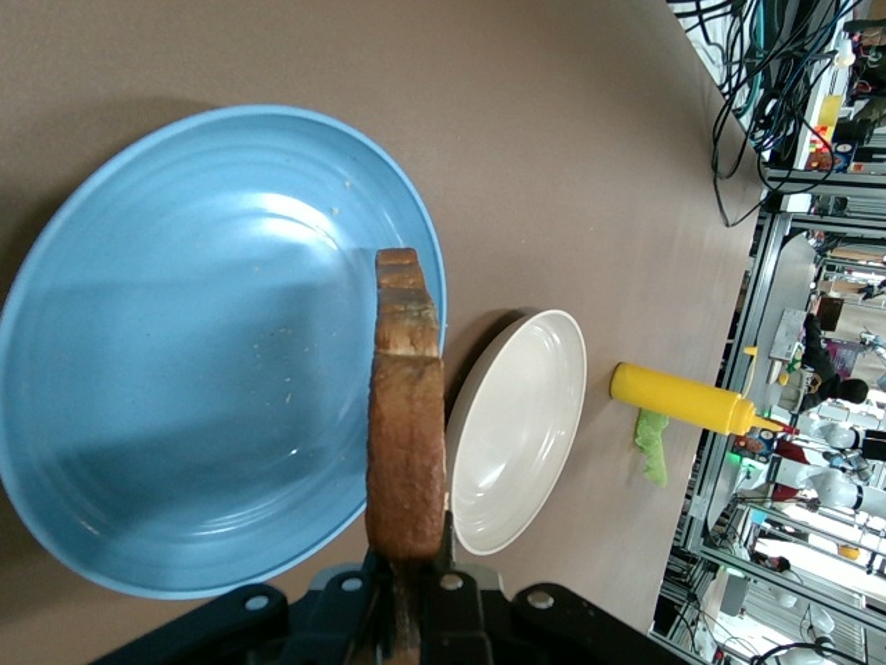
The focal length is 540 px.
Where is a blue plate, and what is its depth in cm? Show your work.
Pixel: (179, 360)
Endpoints: (98, 584), (322, 115)
Span in pixels = sqrt((322 - 98)^2 + (584 - 115)^2) = 520 px
Physical span: about 18.8 cm
Distance = focal length * physical span / span in pixels = 540 * 18.8 / 520 = 19.5 cm
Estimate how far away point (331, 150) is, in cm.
22.7
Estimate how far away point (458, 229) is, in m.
0.338
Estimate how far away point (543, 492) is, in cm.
49.7
